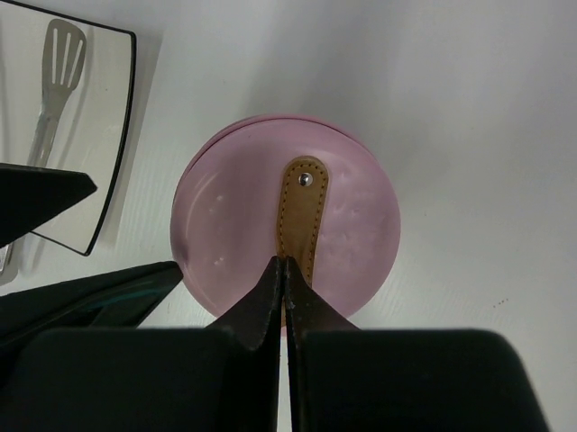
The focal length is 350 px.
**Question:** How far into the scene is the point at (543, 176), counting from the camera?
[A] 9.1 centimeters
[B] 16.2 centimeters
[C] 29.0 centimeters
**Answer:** C

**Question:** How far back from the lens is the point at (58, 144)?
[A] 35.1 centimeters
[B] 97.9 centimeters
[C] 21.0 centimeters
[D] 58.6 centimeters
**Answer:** A

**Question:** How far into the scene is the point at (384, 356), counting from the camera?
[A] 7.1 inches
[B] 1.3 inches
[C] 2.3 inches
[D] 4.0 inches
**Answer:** B

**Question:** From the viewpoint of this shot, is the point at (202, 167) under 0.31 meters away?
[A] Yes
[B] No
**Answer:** A

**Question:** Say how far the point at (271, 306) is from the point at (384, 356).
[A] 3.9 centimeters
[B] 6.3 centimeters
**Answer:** B

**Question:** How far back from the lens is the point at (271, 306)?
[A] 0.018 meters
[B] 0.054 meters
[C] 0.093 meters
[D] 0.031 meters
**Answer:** C

